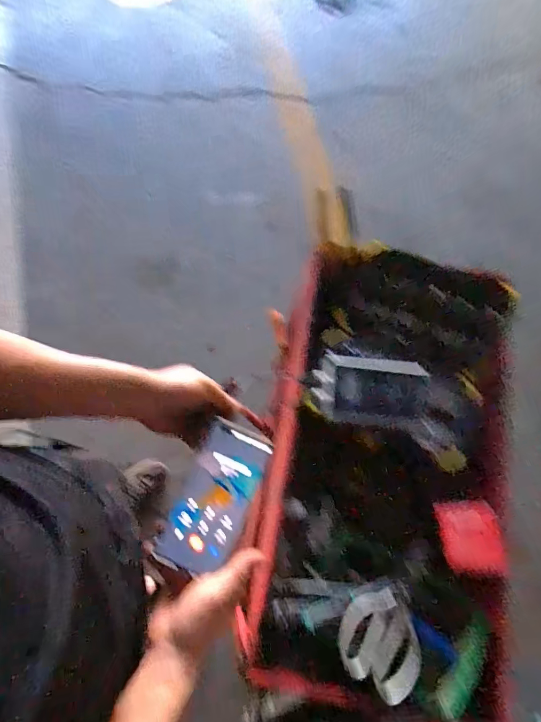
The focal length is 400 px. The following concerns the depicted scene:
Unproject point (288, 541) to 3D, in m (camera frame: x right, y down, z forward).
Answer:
(0.025, 0.272, 0.585)

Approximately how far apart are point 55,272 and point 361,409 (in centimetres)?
52.1

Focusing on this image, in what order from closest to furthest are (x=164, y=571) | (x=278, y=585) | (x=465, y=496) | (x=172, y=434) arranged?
(x=164, y=571)
(x=172, y=434)
(x=278, y=585)
(x=465, y=496)

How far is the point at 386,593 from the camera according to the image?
1.842 ft

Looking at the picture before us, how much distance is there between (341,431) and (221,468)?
0.833 ft

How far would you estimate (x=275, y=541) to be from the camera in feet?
1.909

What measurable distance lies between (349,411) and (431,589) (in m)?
0.268

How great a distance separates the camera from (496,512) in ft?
1.986

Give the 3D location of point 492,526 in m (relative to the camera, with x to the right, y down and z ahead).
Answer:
(0.310, 0.241, 0.598)

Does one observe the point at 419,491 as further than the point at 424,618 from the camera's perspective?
Yes

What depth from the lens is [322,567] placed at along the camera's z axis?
575mm

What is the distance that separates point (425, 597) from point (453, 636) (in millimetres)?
55

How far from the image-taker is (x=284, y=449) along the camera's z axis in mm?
622

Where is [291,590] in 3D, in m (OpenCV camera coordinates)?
(0.028, 0.327, 0.552)

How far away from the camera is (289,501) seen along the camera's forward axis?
60.7cm

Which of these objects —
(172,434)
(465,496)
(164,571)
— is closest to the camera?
(164,571)

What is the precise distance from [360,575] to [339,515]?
8.3 centimetres

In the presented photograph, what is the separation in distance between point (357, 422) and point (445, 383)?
14.8 centimetres

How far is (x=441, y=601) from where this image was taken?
56.5 cm

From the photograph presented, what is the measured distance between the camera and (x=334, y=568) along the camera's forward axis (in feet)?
1.886

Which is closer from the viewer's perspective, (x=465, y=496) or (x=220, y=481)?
(x=220, y=481)

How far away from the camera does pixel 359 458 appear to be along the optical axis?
63.5 centimetres

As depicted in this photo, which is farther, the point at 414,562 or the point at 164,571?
the point at 414,562
